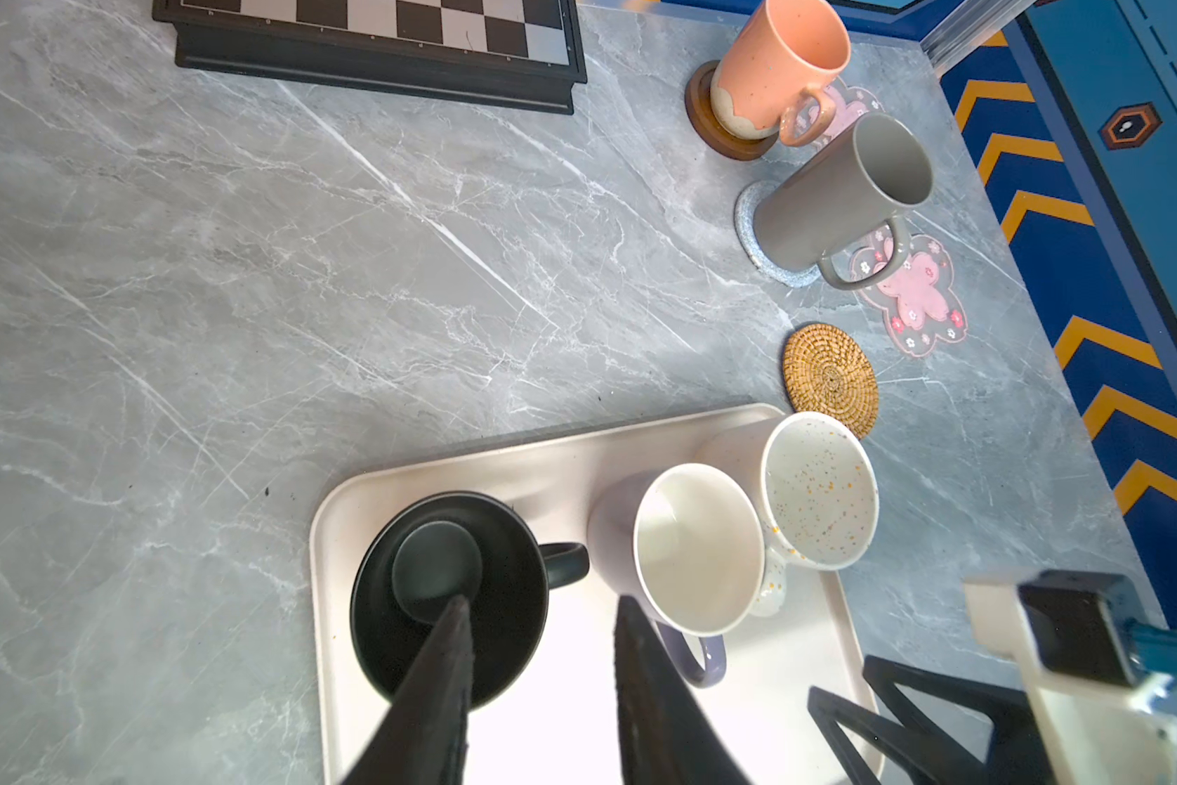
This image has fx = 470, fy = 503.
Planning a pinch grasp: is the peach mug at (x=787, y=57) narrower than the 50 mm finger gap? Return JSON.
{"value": false}

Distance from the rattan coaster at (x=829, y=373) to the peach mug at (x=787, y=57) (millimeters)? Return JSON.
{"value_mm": 263}

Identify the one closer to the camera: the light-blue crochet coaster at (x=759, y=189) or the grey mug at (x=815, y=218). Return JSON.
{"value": "grey mug"}

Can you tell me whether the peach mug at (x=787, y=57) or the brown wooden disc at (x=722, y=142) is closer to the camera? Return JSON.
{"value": "peach mug"}

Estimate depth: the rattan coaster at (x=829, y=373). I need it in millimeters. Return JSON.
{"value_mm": 443}

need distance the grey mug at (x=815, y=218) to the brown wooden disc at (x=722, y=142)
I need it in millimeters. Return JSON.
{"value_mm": 129}

